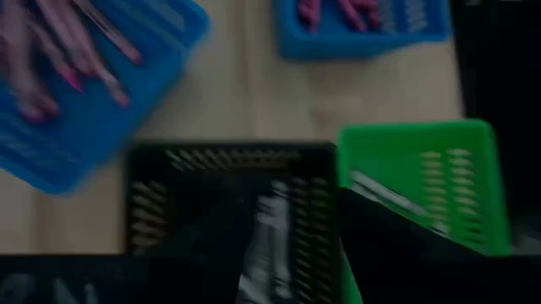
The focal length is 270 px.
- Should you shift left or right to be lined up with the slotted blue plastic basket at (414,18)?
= right
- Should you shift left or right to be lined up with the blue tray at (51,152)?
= left
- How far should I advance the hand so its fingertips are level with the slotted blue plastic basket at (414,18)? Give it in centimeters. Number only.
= 13
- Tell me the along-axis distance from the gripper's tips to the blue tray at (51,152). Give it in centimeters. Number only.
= 4
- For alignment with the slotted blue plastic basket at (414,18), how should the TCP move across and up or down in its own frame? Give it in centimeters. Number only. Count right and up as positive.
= (9, 8)
